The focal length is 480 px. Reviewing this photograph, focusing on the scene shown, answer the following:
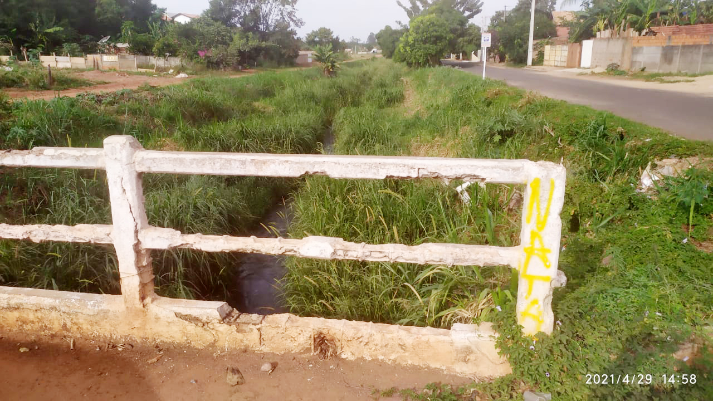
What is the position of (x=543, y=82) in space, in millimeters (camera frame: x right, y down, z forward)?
(6661, -4206, 17031)

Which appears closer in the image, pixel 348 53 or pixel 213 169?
pixel 213 169

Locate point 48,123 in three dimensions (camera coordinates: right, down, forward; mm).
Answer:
(-4461, -1108, 6934)

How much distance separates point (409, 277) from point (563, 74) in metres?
21.7

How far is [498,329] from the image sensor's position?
7.86ft

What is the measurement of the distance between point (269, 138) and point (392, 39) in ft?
122

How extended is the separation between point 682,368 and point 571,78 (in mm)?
19344

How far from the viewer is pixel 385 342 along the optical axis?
250 cm

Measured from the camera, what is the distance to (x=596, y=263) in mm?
3344

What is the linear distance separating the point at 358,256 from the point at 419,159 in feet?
1.84

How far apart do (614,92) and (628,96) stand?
1048mm

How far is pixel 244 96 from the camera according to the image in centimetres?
1433

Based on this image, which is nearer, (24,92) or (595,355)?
(595,355)

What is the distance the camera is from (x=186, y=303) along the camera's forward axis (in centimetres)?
269

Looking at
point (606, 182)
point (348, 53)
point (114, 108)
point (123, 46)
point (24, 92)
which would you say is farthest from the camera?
point (348, 53)

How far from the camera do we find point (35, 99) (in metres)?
8.98

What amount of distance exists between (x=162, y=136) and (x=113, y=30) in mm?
28247

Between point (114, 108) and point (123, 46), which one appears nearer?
point (114, 108)

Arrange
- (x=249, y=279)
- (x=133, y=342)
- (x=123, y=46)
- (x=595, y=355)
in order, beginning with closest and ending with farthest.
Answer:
(x=595, y=355), (x=133, y=342), (x=249, y=279), (x=123, y=46)

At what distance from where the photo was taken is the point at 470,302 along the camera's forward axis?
11.1ft

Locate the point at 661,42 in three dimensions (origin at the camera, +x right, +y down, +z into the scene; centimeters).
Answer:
(1302, -676, 2045)

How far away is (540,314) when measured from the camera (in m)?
2.29

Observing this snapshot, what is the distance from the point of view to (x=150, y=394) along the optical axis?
2.41 metres
